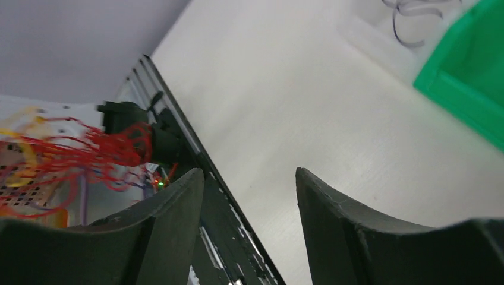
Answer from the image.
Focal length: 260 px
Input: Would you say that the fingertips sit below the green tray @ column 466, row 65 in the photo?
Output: Yes.
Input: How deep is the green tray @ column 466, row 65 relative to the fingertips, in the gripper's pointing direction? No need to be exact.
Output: 0.15 meters forward.
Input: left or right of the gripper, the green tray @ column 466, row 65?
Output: Should be right.
